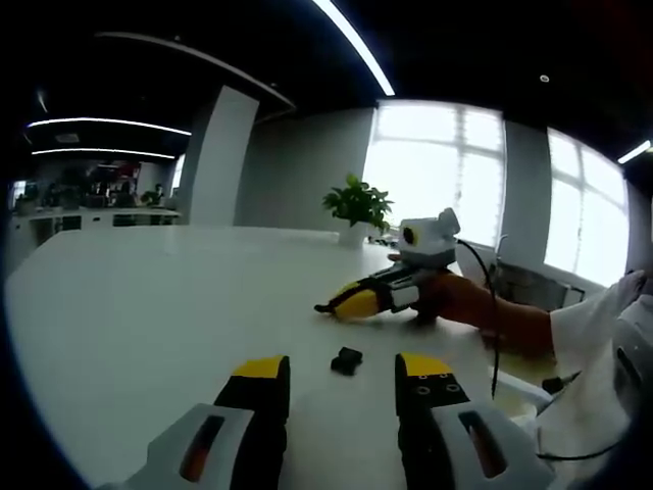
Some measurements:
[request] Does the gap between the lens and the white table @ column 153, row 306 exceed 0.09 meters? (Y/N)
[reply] Y
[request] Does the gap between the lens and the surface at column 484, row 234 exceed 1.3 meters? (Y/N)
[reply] Y
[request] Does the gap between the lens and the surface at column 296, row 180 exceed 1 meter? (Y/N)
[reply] Y
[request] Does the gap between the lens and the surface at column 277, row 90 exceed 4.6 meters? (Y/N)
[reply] N
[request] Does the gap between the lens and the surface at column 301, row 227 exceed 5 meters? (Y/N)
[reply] N
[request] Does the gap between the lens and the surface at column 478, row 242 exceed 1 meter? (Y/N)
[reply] Y
